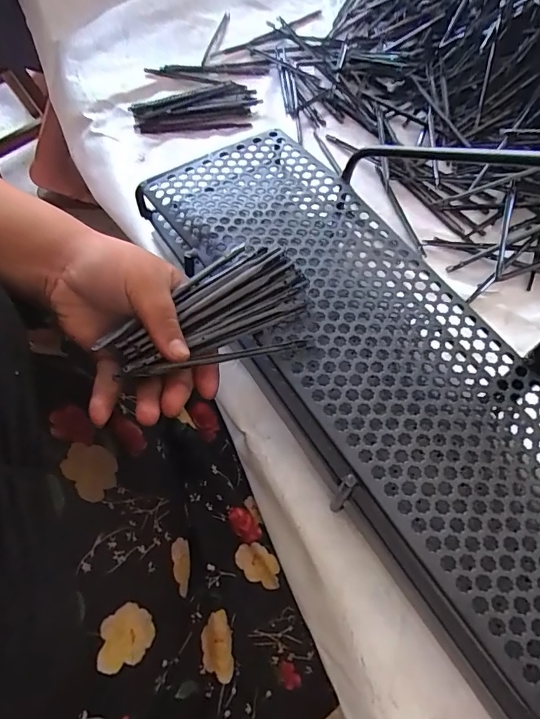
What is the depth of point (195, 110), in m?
0.55
